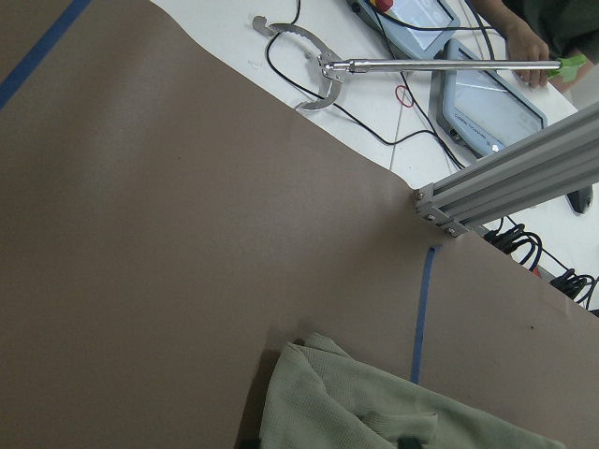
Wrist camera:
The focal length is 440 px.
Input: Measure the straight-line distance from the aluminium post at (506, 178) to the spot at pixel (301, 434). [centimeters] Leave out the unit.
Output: 28.6
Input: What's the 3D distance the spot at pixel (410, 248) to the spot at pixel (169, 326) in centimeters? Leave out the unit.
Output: 26.5
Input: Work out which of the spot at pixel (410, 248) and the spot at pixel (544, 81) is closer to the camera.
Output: spot at pixel (410, 248)
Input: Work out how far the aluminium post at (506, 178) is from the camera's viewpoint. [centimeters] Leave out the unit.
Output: 40.1
